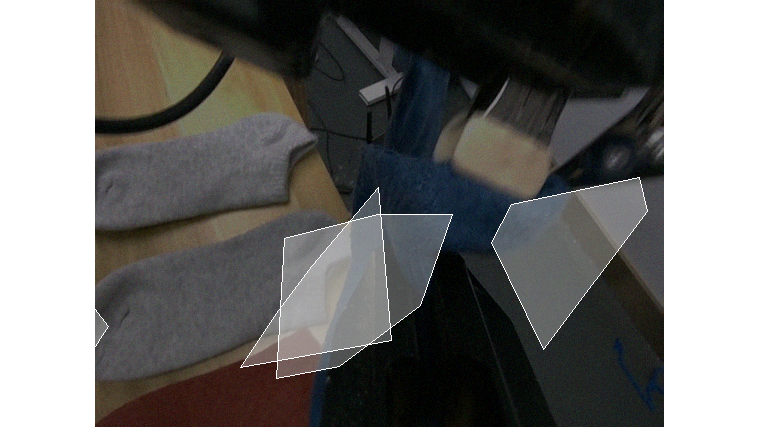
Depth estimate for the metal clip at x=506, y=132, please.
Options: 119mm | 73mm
73mm
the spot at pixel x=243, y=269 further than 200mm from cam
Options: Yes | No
Yes
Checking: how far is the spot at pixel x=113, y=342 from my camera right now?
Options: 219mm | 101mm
219mm
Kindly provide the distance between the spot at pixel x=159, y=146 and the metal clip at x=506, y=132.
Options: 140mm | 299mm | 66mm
299mm
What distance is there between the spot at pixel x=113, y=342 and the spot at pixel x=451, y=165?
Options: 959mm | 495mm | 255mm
255mm
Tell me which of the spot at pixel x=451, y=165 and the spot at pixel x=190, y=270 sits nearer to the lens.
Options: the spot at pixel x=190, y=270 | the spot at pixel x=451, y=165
the spot at pixel x=451, y=165
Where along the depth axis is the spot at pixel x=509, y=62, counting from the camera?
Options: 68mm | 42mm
68mm
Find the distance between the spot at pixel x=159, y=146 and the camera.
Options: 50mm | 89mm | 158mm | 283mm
283mm
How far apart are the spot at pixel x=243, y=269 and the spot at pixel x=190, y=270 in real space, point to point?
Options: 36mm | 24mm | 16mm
36mm
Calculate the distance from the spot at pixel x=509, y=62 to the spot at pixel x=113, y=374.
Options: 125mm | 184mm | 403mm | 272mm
272mm
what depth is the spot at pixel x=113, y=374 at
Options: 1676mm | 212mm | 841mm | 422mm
212mm
